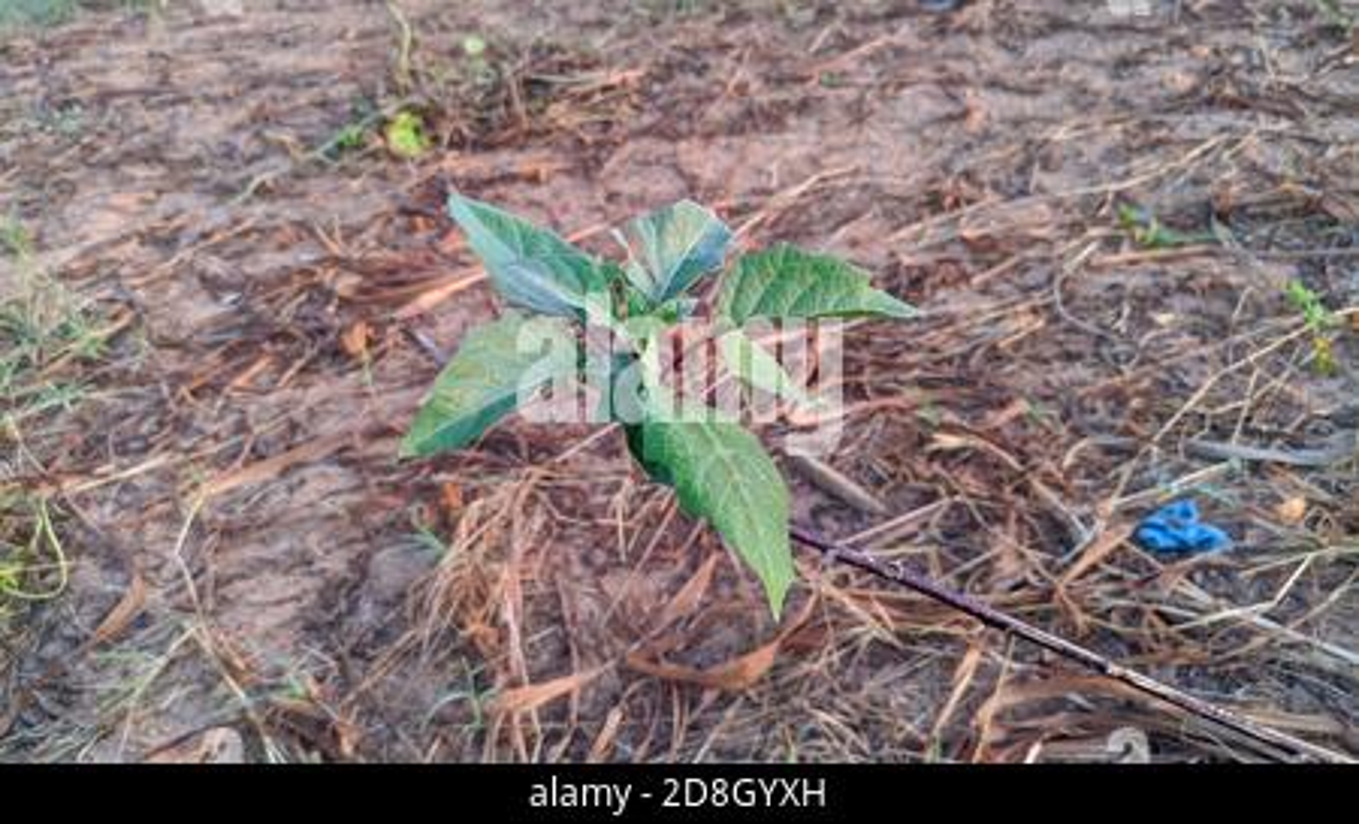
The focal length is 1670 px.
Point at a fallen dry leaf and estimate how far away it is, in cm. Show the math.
Location: (723, 671)
Opposite edges: (632, 668), (810, 614)
Apparent size = sqrt((810 - 632)**2 + (668 - 614)**2) = 186 px
Real size ~ 10.1 cm
Depth = focal length * real size / apparent size = 1670 * 10.1 / 186 = 90.7 cm
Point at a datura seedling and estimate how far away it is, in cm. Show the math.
Location: (632, 369)
Opposite edges: (451, 212), (801, 399)
Apparent size = sqrt((801 - 451)**2 + (399 - 212)**2) = 397 px
Real size ~ 15.1 cm
Depth = focal length * real size / apparent size = 1670 * 15.1 / 397 = 63.5 cm
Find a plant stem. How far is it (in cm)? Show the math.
Location: (1067, 647)
Opposite edges: (789, 532), (1351, 762)
Apparent size = sqrt((1351 - 789)**2 + (762 - 532)**2) = 607 px
Real size ~ 24.7 cm
Depth = focal length * real size / apparent size = 1670 * 24.7 / 607 = 68.0 cm
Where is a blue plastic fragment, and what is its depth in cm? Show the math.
Location: (1179, 532)
Opposite edges: (1137, 529), (1230, 538)
Apparent size = sqrt((1230 - 1137)**2 + (538 - 529)**2) = 93 px
Real size ~ 5.4 cm
Depth = focal length * real size / apparent size = 1670 * 5.4 / 93 = 97.0 cm
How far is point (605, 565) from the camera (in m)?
1.00
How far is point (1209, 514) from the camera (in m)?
0.99
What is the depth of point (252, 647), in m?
0.96
